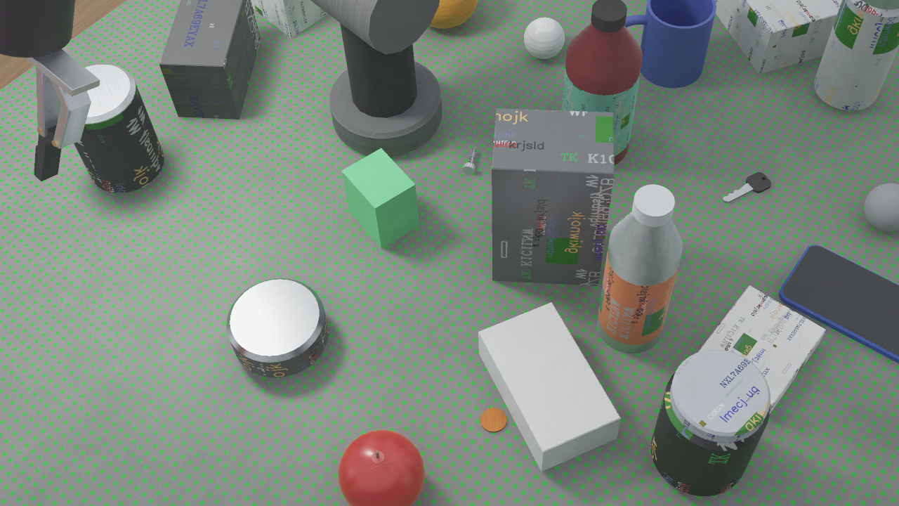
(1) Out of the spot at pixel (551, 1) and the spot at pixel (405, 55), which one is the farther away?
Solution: The spot at pixel (551, 1).
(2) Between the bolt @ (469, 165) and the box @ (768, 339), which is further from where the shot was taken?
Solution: The bolt.
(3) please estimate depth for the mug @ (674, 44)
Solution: ~104.2 cm.
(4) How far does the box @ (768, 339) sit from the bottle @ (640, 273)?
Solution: ~15.4 cm.
